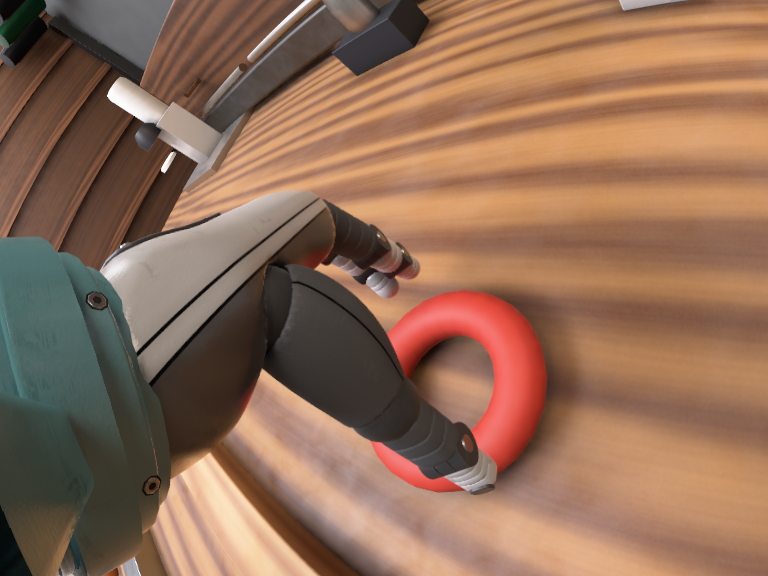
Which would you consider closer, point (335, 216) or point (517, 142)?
point (335, 216)

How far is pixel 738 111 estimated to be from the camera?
5.38 inches

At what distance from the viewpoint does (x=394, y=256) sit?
184 millimetres

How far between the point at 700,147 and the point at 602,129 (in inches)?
2.71

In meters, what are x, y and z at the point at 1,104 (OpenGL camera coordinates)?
(-2.336, 1.121, -1.259)

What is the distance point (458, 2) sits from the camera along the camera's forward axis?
0.446m

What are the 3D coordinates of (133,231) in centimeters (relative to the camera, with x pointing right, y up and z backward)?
(-158.1, 35.7, -201.6)

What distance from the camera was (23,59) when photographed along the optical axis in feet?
4.226

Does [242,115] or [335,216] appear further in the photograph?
[242,115]

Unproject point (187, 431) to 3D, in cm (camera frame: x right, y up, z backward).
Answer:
(-3.4, -2.5, -5.7)

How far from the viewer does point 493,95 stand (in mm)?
295

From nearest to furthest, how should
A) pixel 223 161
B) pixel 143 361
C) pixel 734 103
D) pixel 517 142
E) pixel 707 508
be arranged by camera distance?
1. pixel 143 361
2. pixel 707 508
3. pixel 734 103
4. pixel 517 142
5. pixel 223 161

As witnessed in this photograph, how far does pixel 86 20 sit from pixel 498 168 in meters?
2.723

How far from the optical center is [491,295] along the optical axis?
19.6cm

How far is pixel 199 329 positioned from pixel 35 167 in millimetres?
2600

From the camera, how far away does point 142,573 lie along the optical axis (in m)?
0.305

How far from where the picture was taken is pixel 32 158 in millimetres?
1488

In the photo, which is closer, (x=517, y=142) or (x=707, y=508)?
(x=707, y=508)

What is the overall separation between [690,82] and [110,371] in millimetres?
307

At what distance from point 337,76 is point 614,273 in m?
0.636

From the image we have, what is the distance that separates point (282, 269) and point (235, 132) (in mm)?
1145

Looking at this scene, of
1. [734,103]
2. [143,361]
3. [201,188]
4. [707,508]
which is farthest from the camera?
[201,188]

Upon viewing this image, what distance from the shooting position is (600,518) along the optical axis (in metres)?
0.124
